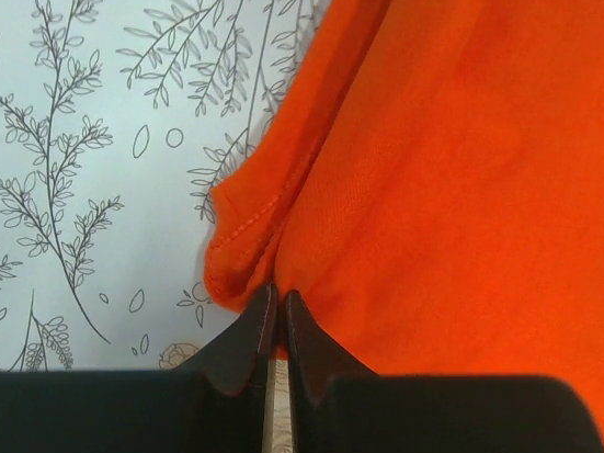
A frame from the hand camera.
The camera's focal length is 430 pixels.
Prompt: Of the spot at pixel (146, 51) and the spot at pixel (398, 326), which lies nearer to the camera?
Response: the spot at pixel (146, 51)

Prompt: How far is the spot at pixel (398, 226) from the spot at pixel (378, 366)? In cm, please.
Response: approximately 5.5cm

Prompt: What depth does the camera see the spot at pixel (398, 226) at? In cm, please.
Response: approximately 16.4cm

